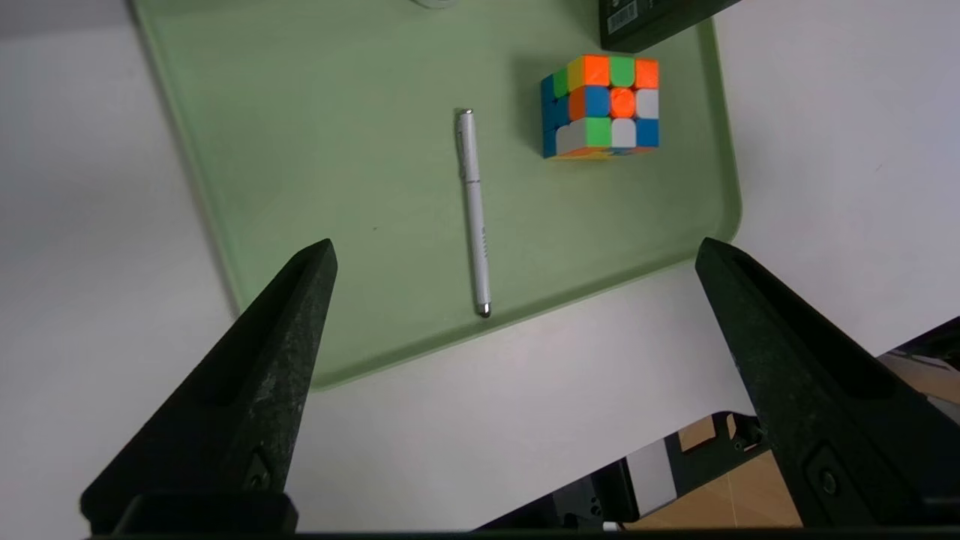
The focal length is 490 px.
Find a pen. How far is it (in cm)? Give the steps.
Position in the image: (474, 210)
Opposite edges: (463, 109), (483, 317)
Span in the image = √((483 − 463)² + (317 − 109)²) = 209 px
Actual span ≈ 14.1 cm
Distance = focal length × actual span ÷ span in the image = 490 × 14.1 ÷ 209 = 33.1 cm
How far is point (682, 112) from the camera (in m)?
0.383
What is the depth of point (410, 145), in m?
0.314
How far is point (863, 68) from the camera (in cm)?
44.7
